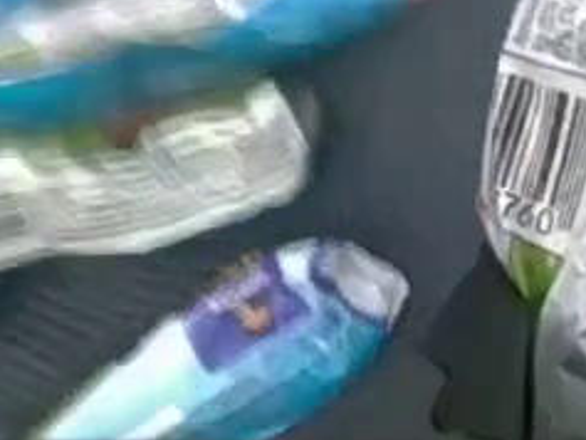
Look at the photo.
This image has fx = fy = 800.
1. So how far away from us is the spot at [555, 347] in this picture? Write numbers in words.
seventy-nine millimetres
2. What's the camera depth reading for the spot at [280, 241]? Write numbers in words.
two hundred nineteen millimetres
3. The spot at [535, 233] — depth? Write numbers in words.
eighty-five millimetres
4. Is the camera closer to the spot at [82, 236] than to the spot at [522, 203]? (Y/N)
N
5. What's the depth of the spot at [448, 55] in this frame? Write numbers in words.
one hundred ninety-nine millimetres
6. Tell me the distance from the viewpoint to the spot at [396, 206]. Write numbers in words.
two hundred six millimetres
